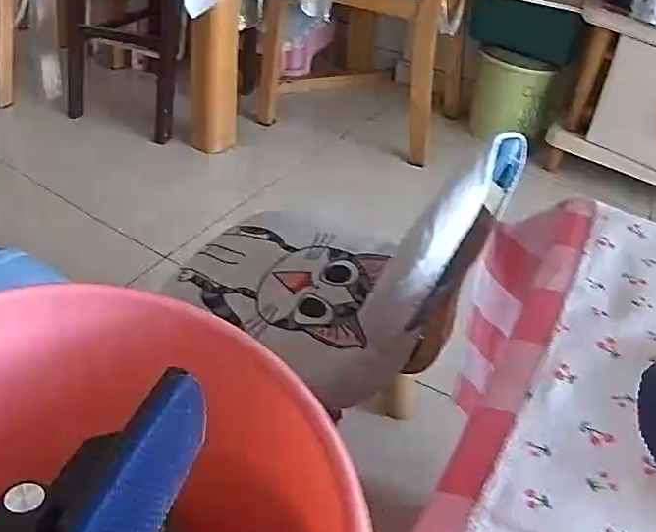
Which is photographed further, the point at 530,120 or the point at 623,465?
the point at 530,120

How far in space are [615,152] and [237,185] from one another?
2.973 feet

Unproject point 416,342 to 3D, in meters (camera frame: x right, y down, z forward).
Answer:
(0.082, 0.071, 0.555)

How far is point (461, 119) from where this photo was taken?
166.9cm

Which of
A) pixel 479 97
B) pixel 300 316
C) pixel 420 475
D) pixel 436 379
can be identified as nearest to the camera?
pixel 300 316

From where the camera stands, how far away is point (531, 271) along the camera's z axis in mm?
491

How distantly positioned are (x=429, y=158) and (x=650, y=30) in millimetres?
625

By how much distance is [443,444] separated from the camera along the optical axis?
0.795 metres

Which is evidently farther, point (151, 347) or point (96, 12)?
point (96, 12)

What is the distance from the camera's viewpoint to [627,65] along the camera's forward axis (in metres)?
1.216

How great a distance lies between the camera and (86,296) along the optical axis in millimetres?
248

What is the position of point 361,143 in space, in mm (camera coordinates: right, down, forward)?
(83, -309, 1504)

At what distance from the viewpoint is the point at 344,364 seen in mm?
546

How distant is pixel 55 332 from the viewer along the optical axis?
24.9 cm

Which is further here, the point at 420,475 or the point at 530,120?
the point at 530,120

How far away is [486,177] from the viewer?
0.429 meters

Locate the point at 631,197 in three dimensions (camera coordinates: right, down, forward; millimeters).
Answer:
(762, -164, 1372)

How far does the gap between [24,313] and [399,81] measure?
1775mm

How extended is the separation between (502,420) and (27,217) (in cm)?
114.7

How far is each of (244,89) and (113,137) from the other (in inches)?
16.21

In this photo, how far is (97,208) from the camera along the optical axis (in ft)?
3.907

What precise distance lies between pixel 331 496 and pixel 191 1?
1168mm

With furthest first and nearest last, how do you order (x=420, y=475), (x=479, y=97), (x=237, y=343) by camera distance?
(x=479, y=97), (x=420, y=475), (x=237, y=343)
